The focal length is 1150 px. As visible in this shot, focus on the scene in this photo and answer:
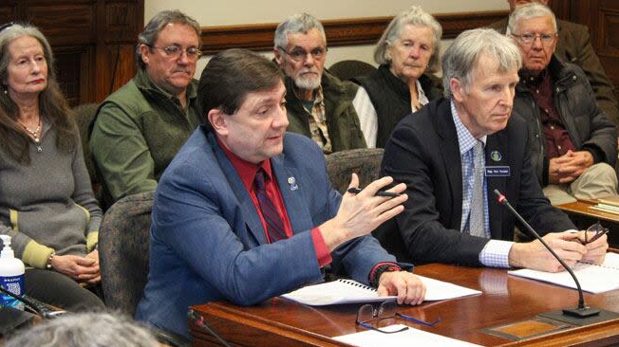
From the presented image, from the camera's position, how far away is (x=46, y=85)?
3.88m

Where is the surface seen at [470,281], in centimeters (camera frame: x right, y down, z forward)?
(40, 27, 287)

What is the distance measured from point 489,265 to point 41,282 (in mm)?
1423

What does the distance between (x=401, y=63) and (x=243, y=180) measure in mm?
2176

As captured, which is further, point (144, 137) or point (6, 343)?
point (144, 137)

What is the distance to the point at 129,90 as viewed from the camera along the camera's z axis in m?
4.14

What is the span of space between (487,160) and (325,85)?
144 centimetres

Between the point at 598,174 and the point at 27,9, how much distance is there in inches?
97.2

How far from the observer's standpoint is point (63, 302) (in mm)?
3535

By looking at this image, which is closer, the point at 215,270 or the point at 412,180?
the point at 215,270

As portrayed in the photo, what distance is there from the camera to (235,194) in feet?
8.95

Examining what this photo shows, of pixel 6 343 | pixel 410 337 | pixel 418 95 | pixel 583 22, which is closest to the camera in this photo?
pixel 6 343

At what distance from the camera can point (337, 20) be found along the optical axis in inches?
244

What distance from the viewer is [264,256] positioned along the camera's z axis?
2.55 metres

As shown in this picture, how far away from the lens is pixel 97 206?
13.2 feet

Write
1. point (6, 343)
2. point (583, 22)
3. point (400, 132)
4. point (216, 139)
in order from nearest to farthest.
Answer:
1. point (6, 343)
2. point (216, 139)
3. point (400, 132)
4. point (583, 22)

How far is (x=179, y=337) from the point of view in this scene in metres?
2.72

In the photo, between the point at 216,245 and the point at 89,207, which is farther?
the point at 89,207

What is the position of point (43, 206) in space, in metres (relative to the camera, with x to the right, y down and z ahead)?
(-0.89, 0.11, 3.84)

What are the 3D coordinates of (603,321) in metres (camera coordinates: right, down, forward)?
(0.63, 0.32, 2.47)

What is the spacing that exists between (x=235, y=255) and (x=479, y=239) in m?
0.79

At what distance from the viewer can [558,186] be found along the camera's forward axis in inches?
189

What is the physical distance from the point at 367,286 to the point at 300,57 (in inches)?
77.7
